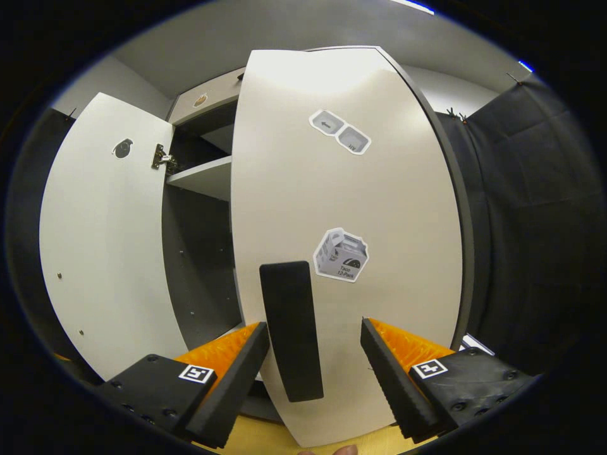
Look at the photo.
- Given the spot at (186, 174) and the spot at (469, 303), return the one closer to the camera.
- the spot at (469, 303)
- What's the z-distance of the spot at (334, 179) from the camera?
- 0.187 m
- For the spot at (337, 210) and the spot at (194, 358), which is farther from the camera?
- the spot at (337, 210)
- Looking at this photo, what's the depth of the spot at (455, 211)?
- 0.191 m
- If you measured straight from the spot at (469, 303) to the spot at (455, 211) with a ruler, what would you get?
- 0.136 m
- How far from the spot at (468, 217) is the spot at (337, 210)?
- 0.172 m
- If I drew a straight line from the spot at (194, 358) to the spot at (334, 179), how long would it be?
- 0.196 m
